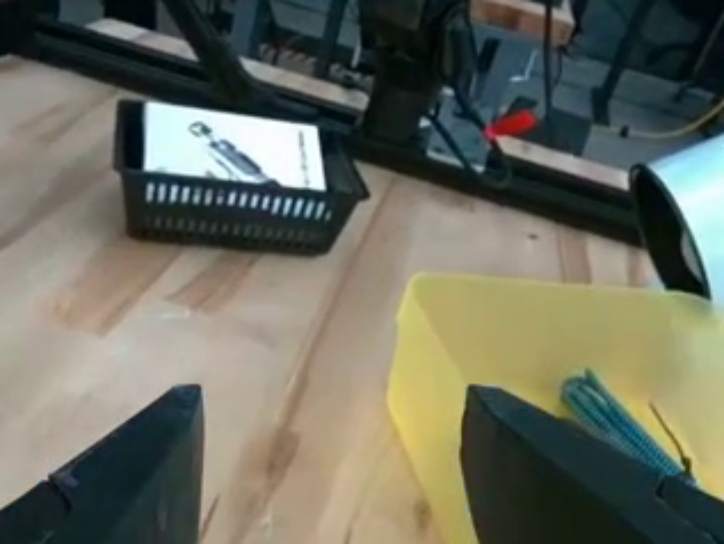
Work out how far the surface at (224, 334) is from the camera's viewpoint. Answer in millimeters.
Approximately 394mm.
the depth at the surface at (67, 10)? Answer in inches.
Approximately 28.5in.
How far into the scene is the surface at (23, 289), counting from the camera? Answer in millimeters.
Approximately 379mm.
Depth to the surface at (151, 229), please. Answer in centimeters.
Approximately 44.1cm.
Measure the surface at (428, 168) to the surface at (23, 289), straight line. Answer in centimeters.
Approximately 36.7cm.
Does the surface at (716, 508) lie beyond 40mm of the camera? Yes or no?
Yes.
